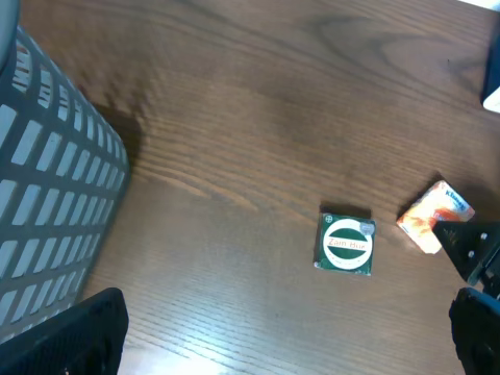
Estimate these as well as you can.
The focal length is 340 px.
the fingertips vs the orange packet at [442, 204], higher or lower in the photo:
lower
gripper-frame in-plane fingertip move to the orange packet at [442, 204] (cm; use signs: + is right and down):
(+18.4, +11.9)
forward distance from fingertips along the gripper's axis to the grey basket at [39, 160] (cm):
12.1
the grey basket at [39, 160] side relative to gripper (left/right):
left
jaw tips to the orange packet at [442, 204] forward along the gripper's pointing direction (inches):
10.8
